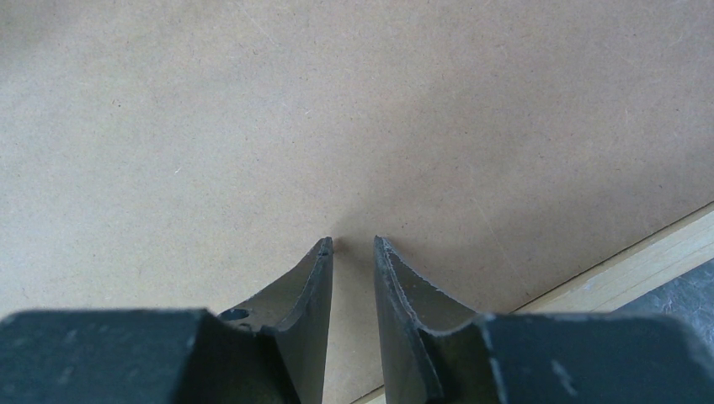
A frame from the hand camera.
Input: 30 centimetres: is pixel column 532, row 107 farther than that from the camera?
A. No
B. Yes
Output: A
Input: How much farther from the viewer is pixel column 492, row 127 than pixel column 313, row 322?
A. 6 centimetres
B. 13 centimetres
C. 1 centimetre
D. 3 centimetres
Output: A
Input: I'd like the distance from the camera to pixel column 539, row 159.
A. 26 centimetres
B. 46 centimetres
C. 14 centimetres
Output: C
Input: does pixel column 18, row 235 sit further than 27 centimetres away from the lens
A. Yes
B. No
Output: B
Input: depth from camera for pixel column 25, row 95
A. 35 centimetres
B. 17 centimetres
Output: B
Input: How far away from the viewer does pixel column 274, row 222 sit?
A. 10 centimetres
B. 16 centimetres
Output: B
